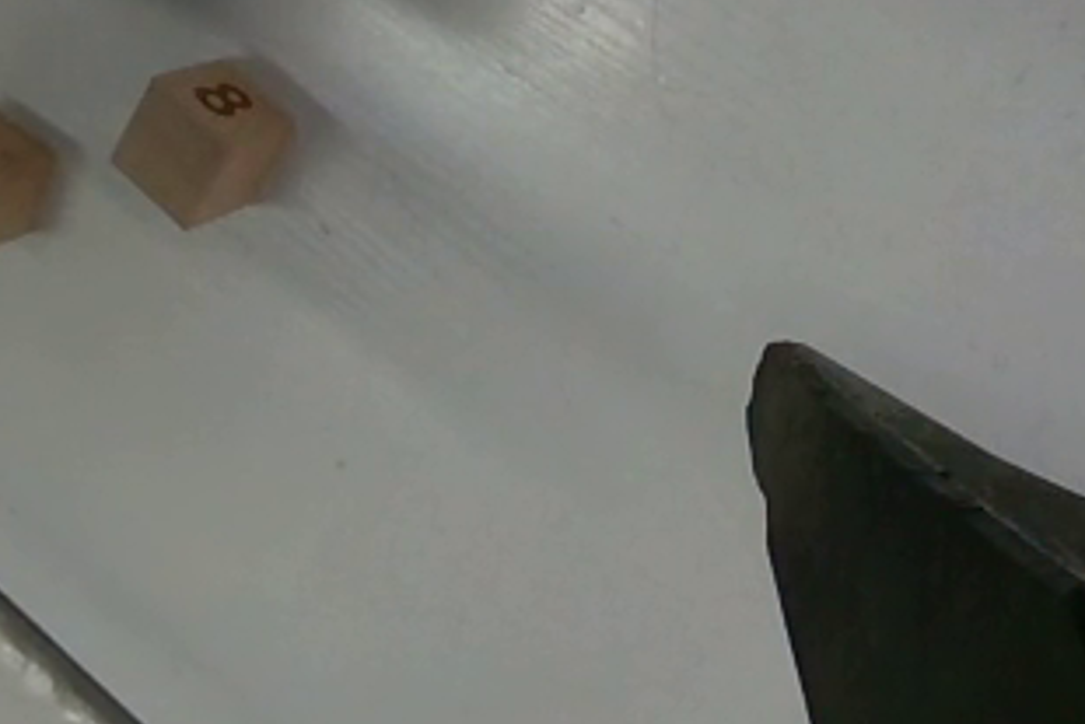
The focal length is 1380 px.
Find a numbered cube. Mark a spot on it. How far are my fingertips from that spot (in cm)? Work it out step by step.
Where the fingertips would meet: at (353, 366), depth ≈ 14.9 cm
Numbered cube: at (204, 138), depth ≈ 34.8 cm
Forward = object depth − fingertip depth = 34.8 − 14.9 = 19.9 cm
Right of the fingertips ≈ -4.5 cm
Down from the fingertips ≈ -3.3 cm
Distance = √(forward² + right² + down²) = √(19.9² + (-4.5)² + (-3.3)²) = 20.7 cm
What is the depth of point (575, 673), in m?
0.367
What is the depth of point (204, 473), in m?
0.414
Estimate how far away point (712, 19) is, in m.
0.308
